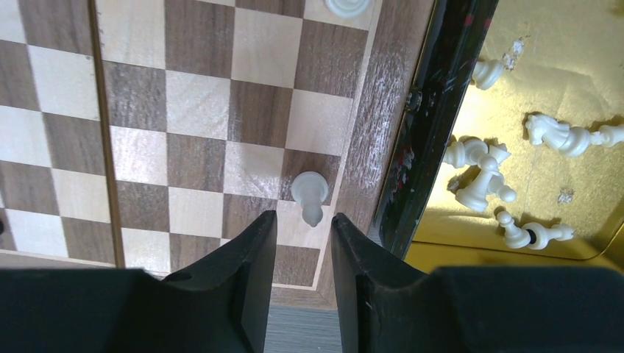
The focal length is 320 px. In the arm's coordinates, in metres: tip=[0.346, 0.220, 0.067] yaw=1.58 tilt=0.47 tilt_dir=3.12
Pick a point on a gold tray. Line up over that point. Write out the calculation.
Gold tray: at (564, 82)
Spot straight below the gripper: (301, 213)
Offset right in the picture ≈ 0.146 m
Offset up in the picture ≈ 0.058 m
Picture right, in the arm's axes = (cos(yaw), sin(yaw)) = (cos(1.58), sin(1.58)) = (-0.009, 1.000)
Picture up, in the arm's axes = (-sin(yaw), cos(yaw)) = (-1.000, -0.009)
Move = offset right × picture right + offset up × picture up = 0.146 × (-0.009, 1.000) + 0.058 × (-1.000, -0.009) = (-0.059, 0.145) m
Goal = tip + move = (0.346, 0.220) + (-0.059, 0.145) = (0.287, 0.365) m
Length of the move = √((-0.059)² + 0.145²) = 0.157 m
Lined up to begin with (within 0.02 m)? 0.157 ≥ 0.02, so no
